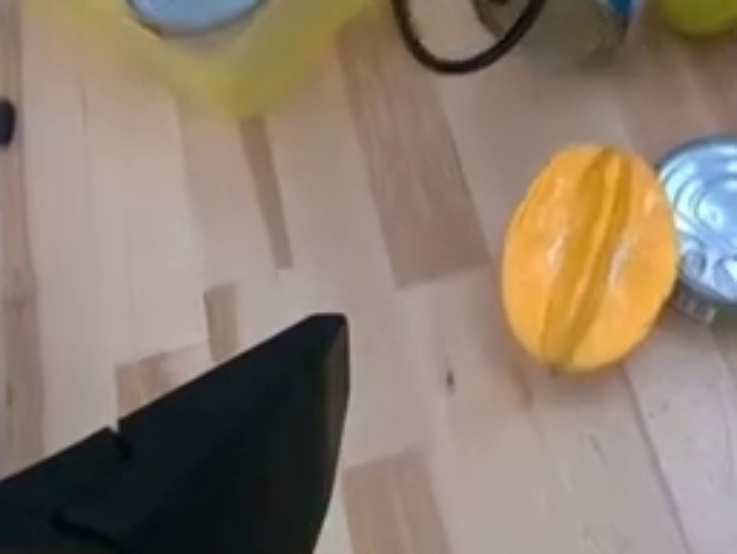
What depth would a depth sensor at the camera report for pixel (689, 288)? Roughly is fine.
Around 39 centimetres
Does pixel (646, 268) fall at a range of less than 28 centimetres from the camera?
No
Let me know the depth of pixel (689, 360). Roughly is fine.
Around 41 centimetres
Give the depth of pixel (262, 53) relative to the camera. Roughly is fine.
Around 46 centimetres
